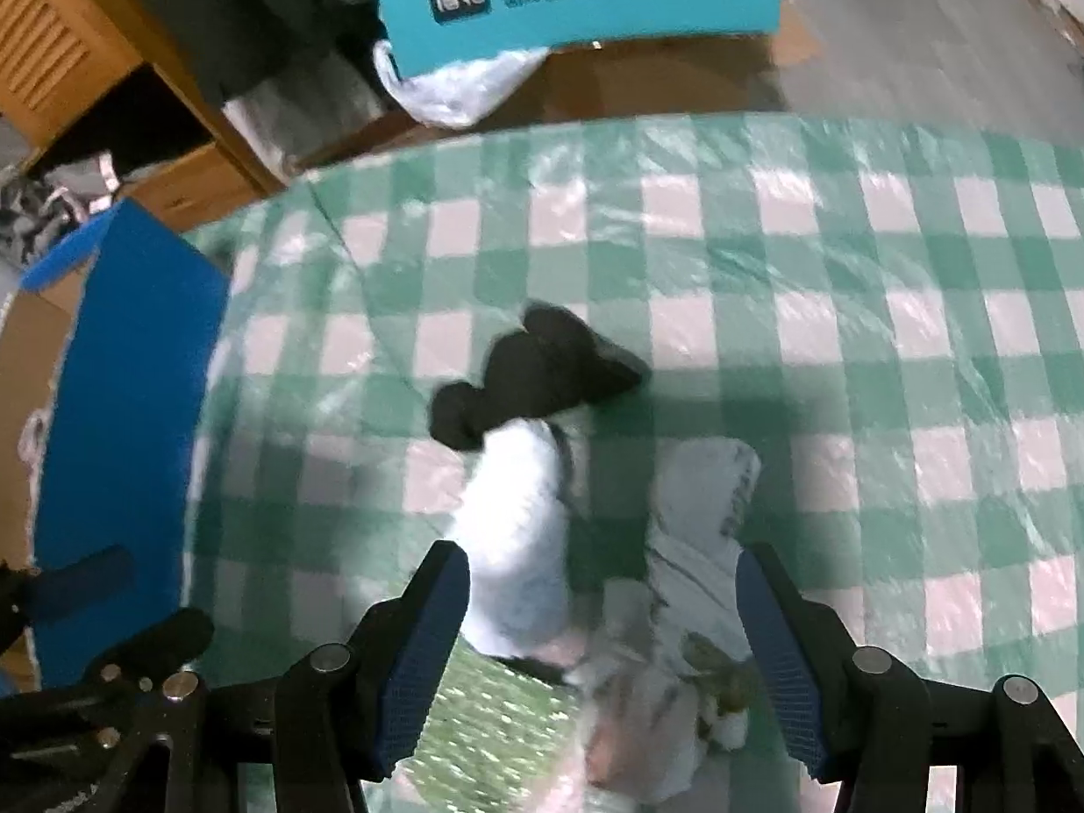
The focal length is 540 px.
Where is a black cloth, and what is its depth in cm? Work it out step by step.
Pixel: (538, 377)
Endpoints: (429, 405), (606, 338)
Size in the image = sqrt((606 - 429)^2 + (405 - 338)^2) = 189 px
Real size ≈ 8.1 cm
Distance = focal length * real size / size in the image = 540 * 8.1 / 189 = 23.1 cm
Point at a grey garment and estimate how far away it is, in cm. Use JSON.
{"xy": [696, 526], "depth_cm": 18.9}
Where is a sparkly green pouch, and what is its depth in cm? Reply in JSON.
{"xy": [486, 737], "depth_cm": 18.5}
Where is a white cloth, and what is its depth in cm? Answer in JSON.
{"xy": [521, 535], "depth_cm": 19.7}
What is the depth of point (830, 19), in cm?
79.8
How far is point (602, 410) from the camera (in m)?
0.24
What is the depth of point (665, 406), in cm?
24.3
